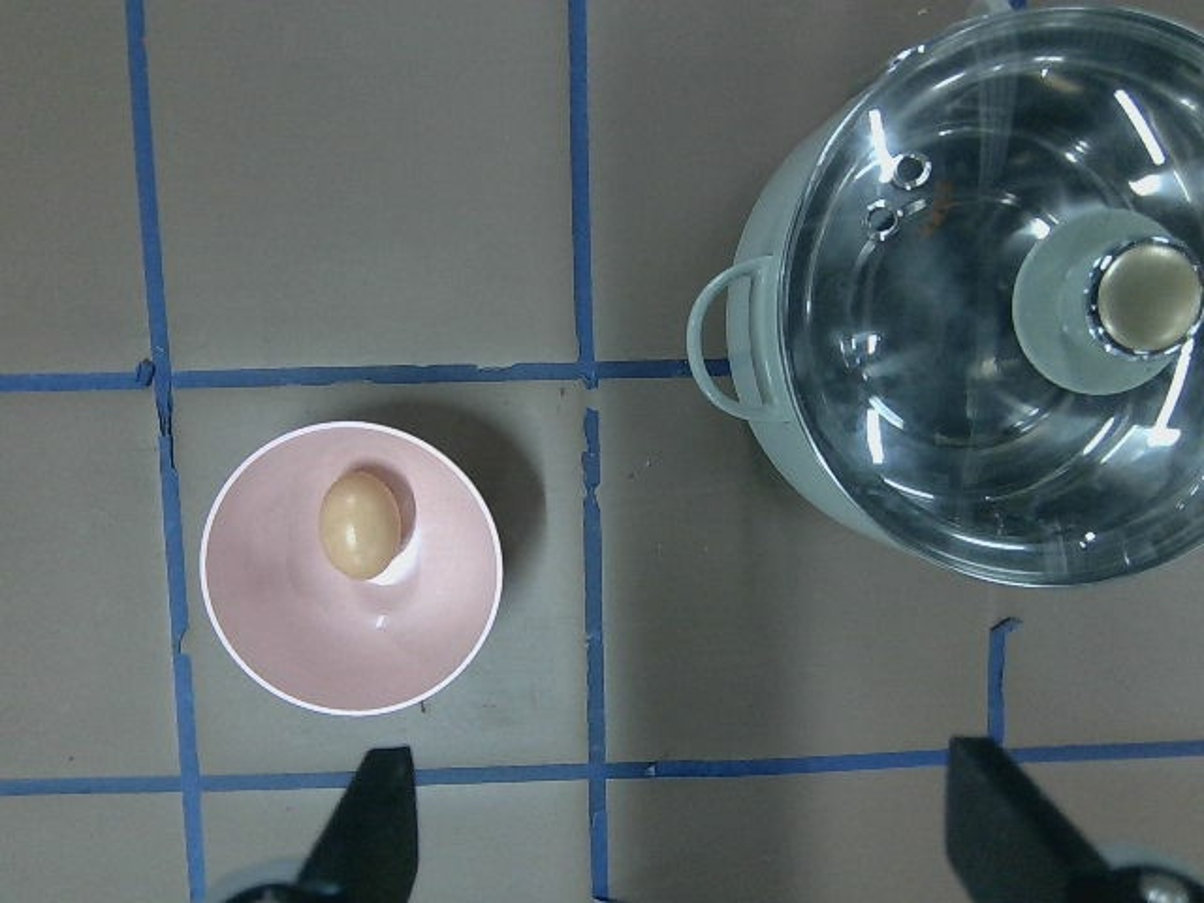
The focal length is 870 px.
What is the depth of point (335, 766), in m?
0.513
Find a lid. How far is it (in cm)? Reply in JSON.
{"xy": [941, 379], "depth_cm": 45.6}
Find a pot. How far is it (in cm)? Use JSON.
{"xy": [751, 303], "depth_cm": 37.6}
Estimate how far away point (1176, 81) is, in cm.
36.7
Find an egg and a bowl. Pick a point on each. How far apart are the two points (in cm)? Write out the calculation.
Egg: at (358, 525), depth ≈ 46.0 cm
Bowl: at (377, 649), depth ≈ 47.4 cm
Offset in the image plane ≈ 6.9 cm
Depth offset = 47.4 - 46.0 = 1.4 cm
Total distance = sqrt(offset in the image plane^2 + depth offset^2) = sqrt(6.9^2 + 1.4^2) = 7.0 cm
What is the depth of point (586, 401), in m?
0.495
